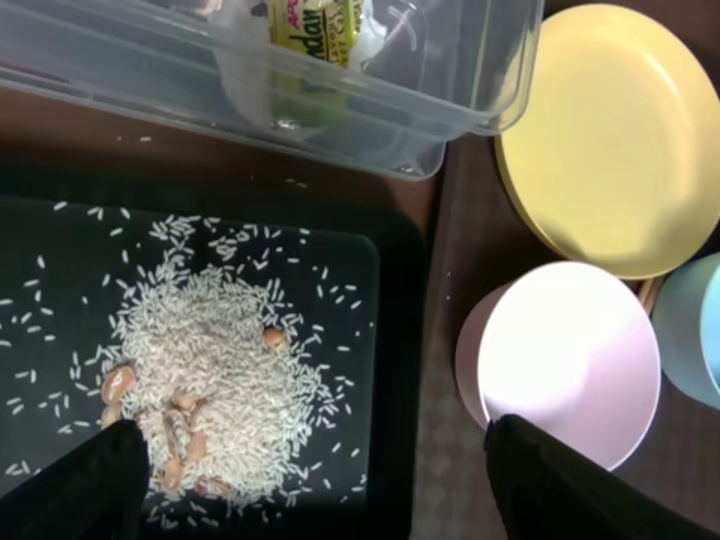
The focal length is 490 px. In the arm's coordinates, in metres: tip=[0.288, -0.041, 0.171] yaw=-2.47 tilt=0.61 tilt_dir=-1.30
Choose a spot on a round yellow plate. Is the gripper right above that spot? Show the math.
Round yellow plate: pixel (614, 150)
Spot straight below the gripper: (226, 364)
Gap right in the image ~ 0.265 m
Gap up in the image ~ 0.146 m
Image right, in the arm's axes = (cos(yaw), sin(yaw)) = (cos(-2.47), sin(-2.47)) = (-0.783, -0.622)
Image up, in the arm's axes = (-sin(yaw), cos(yaw)) = (0.622, -0.783)
Move = gap right * image right + gap up * image up = 0.265 * (-0.783, -0.622) + 0.146 * (0.622, -0.783) = (-0.117, -0.279) m
New position = tip + move = (0.288, -0.041) + (-0.117, -0.279) = (0.171, -0.320) m
Distance to move = sqrt((-0.117)**2 + (-0.279)**2) = 0.303 m
Lined up (within 0.02 m)? 0.303 >= 0.02, so no
